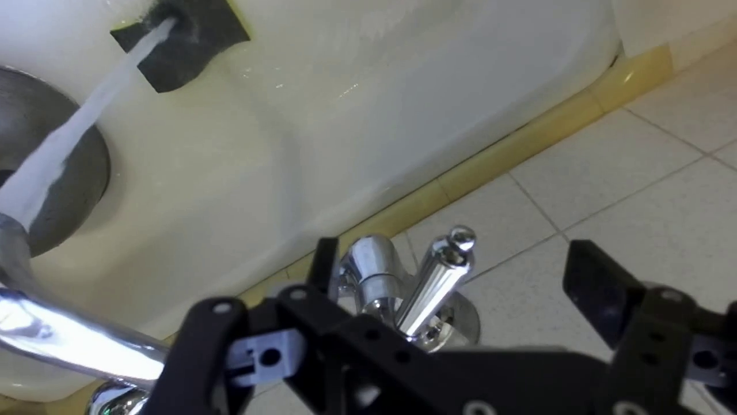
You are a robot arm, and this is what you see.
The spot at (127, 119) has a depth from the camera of 0.47m.
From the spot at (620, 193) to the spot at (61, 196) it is 0.50m.
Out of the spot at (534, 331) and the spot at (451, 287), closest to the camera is the spot at (451, 287).
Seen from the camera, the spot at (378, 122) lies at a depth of 0.47m.
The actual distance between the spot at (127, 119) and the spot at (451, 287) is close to 0.45m.
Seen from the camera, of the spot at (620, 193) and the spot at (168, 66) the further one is the spot at (168, 66).
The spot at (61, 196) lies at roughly 0.42m from the camera.
